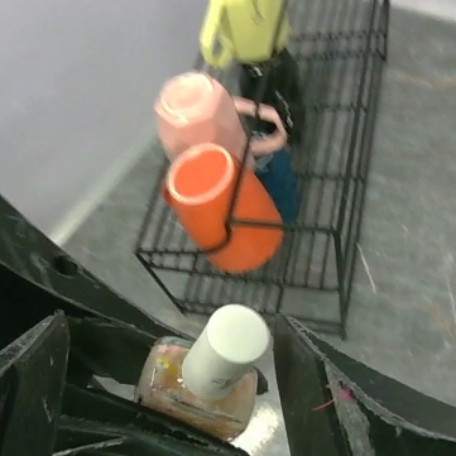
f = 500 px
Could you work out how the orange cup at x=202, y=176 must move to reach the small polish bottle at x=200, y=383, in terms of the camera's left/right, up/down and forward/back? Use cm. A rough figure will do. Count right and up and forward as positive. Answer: -1, -10, -26
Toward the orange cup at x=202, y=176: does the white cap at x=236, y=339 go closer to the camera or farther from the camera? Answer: farther
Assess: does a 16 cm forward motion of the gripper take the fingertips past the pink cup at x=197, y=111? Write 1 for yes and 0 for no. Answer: 0
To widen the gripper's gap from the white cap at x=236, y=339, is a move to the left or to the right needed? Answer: left
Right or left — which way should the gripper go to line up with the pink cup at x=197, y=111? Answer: right
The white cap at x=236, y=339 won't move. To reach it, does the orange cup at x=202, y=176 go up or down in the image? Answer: down
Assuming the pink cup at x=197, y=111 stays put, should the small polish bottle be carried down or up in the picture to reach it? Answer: up
